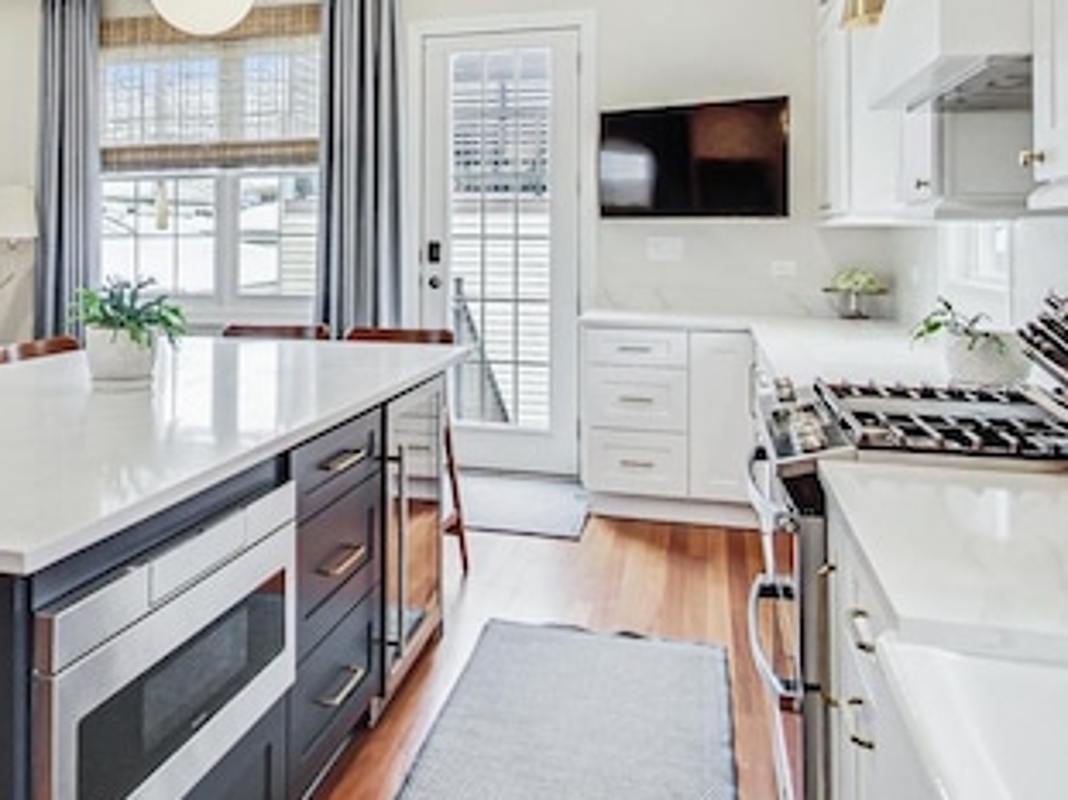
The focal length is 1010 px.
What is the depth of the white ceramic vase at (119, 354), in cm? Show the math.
Endpoints: (85, 356), (156, 356)
Real span ≈ 18.3 cm
Span in pixels = 156 − 85 = 71 px
Distance = focal length × real span / span in pixels = 1010 × 18.3 / 71 = 260.3 cm
